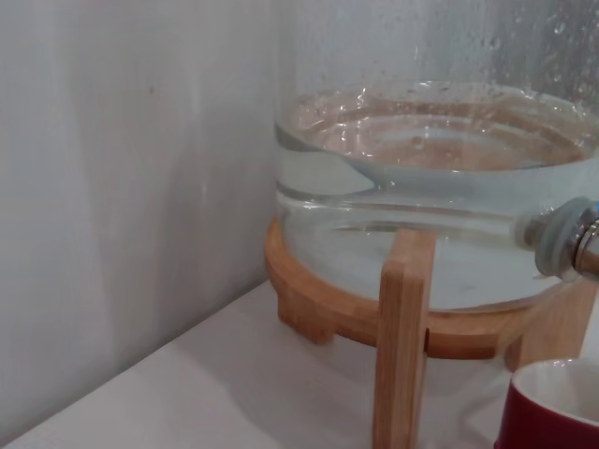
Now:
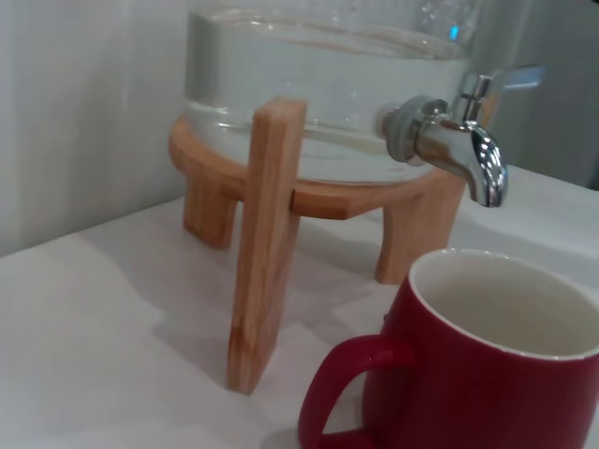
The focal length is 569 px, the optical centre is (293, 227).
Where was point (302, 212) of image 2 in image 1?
[440, 354]
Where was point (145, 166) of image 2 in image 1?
[230, 254]
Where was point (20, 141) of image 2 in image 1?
[104, 263]
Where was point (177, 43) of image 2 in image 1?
[251, 122]
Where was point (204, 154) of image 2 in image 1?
[310, 284]
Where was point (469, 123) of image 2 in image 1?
out of view
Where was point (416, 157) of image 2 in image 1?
[571, 271]
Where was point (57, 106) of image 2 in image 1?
[138, 218]
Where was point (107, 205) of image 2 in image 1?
[196, 302]
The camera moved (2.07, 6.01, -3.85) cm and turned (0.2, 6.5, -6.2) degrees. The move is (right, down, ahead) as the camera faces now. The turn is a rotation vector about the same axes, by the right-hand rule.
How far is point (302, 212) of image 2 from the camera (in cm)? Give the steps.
In image 1: (440, 354)
Lens distortion: small
Corrected for the turn = (440, 354) rotated by (-0.2, -6.5, 6.2) degrees = (359, 365)
Parallax in y = 365 - 212 = 153 px
Pixels from centre = 365 - 227 = 138 px
Depth = (focal length * move down - pixels from centre * move ahead) / parallax = (569 * 6.01 - 138 * (-3.85)) / 153 = (3419.69 - (-531.3)) / 153 = 3950.99 / 153 = 25.8 cm
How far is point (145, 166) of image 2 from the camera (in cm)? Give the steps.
In image 1: (230, 254)
Lens distortion: small
Corrected for the turn = (230, 254) rotated by (-0.2, -6.5, 6.2) degrees = (161, 246)
Parallax in y = 246 - 166 = 80 px
Pixels from centre = 246 - 227 = 19 px
Depth = (focal length * move down - pixels from centre * move ahead) / parallax = (569 * 6.01 - 19 * (-3.85)) / 80 = (3419.69 - (-73.15)) / 80 = 3492.84 / 80 = 43.7 cm
